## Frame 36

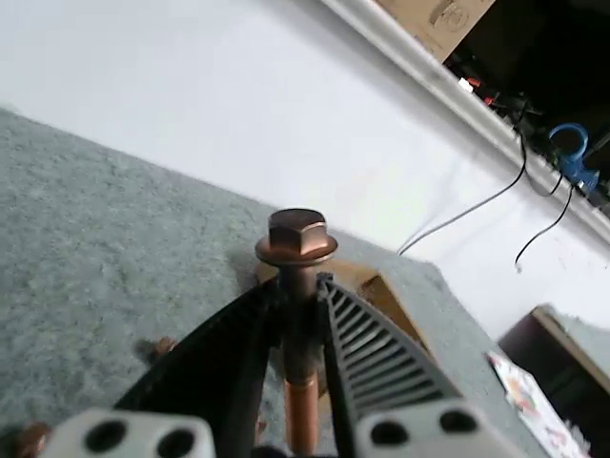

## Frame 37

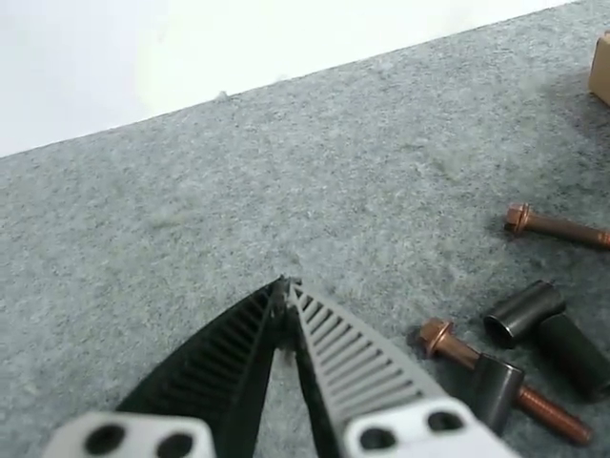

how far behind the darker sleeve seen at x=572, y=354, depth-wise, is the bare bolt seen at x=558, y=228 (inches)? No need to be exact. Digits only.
2
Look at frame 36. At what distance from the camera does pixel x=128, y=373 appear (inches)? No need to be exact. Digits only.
10
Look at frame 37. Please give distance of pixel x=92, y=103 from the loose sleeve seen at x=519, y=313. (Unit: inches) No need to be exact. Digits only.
16
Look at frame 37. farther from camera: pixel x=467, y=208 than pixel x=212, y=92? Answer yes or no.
no
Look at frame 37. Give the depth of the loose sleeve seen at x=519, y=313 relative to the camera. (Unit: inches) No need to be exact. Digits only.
8
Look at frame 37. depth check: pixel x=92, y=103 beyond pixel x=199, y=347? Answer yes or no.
yes
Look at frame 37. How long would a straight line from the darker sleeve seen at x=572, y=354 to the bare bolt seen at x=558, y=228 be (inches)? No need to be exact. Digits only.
3
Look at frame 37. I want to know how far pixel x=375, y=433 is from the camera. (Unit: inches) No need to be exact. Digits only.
3
